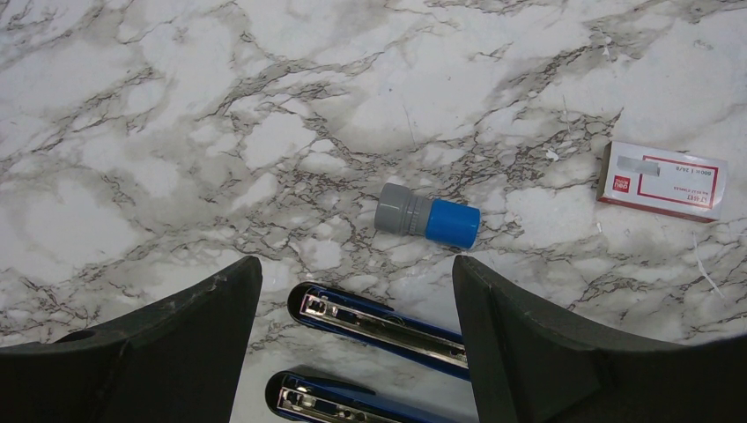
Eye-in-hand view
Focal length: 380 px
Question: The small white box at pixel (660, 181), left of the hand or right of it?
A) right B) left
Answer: A

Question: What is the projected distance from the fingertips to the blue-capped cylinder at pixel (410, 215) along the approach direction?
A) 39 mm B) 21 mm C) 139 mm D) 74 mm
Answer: D

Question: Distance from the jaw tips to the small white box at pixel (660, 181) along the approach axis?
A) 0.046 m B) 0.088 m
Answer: B

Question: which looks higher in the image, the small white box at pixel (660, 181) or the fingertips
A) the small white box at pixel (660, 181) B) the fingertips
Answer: A

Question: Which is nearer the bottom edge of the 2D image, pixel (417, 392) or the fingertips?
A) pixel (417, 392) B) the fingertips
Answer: A

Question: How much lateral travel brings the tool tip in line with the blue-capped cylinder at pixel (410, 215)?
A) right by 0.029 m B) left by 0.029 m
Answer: A

